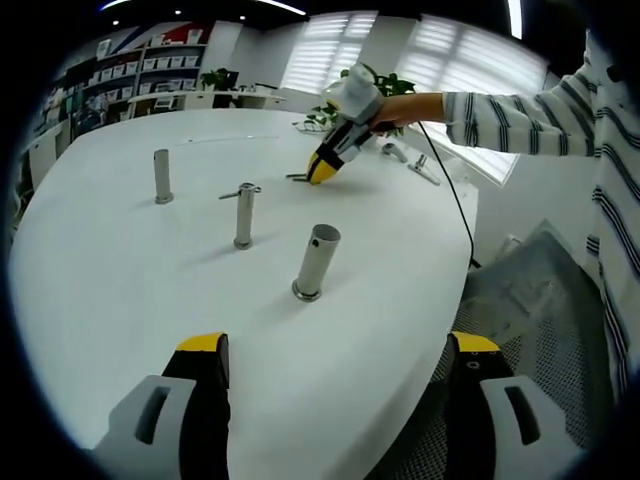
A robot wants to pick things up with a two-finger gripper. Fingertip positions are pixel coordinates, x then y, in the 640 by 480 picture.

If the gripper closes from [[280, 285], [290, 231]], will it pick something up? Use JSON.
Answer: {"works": false, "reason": "slips"}

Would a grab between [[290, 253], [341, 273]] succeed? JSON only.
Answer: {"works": true}

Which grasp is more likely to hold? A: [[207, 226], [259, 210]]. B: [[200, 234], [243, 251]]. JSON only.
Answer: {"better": "A", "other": "misses"}

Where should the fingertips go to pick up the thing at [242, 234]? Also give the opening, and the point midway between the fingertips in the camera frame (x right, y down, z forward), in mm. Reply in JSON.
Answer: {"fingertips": [[225, 209], [263, 222]], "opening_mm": 41, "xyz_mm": [-81, -26, 177]}

